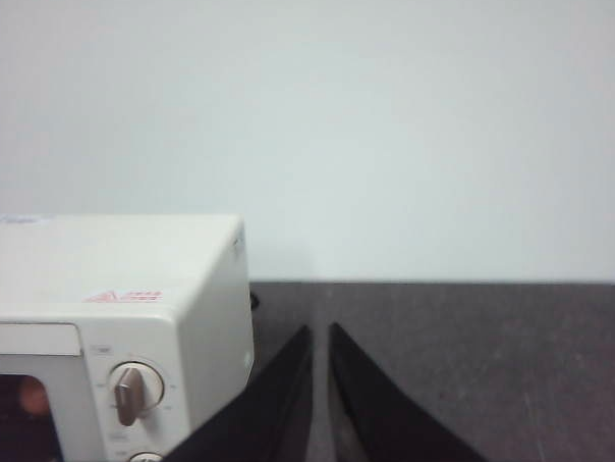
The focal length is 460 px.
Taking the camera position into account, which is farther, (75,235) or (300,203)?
(300,203)

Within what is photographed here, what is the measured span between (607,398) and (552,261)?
29.5 centimetres

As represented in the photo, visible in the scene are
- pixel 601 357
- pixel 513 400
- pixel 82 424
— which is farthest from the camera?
pixel 601 357

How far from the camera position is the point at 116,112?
708 mm

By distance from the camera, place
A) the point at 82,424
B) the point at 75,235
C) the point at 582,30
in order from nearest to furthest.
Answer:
the point at 82,424, the point at 75,235, the point at 582,30

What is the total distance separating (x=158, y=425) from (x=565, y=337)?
1.761ft

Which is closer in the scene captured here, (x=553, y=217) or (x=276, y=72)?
(x=276, y=72)

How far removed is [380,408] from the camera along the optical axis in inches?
3.10

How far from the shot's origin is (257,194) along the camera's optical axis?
74.3 cm

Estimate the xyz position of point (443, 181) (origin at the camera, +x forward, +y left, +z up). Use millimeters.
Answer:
(718, -214, 79)

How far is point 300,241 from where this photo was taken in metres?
0.768

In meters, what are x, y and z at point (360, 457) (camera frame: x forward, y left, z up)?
(0.075, -0.009, -0.037)

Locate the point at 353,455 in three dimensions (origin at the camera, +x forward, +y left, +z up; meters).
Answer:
(0.082, -0.008, -0.040)

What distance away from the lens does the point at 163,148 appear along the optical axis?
724 millimetres

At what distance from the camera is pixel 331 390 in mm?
108

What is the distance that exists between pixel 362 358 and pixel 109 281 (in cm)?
28.4

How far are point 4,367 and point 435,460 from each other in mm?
339

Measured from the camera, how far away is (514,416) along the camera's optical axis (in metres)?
0.480

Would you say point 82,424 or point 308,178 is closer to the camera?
point 82,424

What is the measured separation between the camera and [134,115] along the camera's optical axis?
70.8 centimetres

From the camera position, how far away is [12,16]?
668 mm

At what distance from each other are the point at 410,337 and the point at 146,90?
1.726 ft

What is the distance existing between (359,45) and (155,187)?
0.386 m
